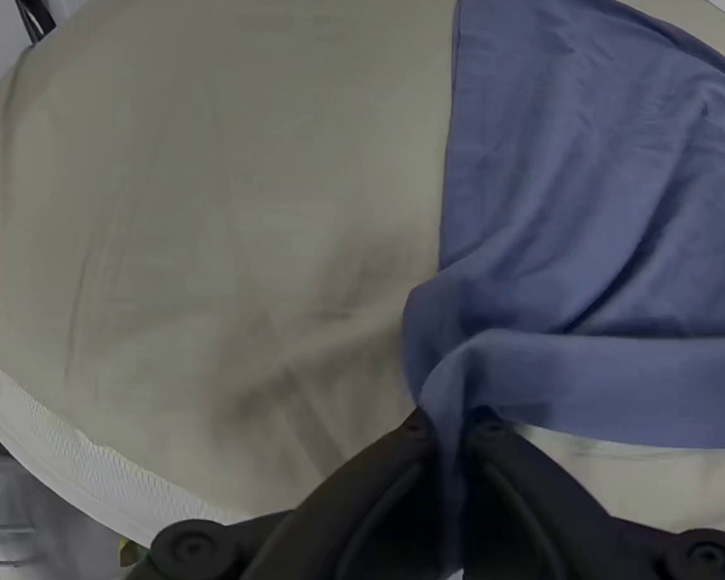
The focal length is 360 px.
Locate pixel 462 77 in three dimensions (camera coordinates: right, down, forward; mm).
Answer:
(59, -139, 199)

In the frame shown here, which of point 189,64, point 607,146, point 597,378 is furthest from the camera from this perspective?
point 189,64

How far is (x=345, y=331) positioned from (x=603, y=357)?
0.099 meters

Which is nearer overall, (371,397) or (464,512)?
(464,512)

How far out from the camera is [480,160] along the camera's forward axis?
17.1cm

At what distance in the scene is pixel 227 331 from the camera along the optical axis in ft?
0.480

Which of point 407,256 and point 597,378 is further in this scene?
point 407,256

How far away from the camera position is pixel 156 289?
0.156 meters

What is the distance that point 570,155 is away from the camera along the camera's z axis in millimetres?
163

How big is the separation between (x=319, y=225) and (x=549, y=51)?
22.9 cm

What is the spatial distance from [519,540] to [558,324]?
0.090 meters

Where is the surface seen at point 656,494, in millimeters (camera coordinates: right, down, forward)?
(131, 106, 115)

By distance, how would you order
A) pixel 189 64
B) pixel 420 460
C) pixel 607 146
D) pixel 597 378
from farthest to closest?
pixel 189 64, pixel 607 146, pixel 597 378, pixel 420 460

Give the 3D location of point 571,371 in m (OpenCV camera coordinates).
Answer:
(0.071, 0.030, 0.108)

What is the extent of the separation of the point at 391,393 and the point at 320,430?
0.102 ft

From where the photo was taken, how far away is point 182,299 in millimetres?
153

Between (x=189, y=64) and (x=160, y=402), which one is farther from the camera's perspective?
(x=189, y=64)

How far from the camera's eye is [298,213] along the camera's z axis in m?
0.164

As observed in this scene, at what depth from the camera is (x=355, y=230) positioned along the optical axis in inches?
6.22

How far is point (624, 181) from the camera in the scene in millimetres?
146

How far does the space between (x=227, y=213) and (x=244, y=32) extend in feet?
0.633

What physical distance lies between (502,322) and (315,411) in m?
0.080

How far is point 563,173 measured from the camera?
15.8 centimetres
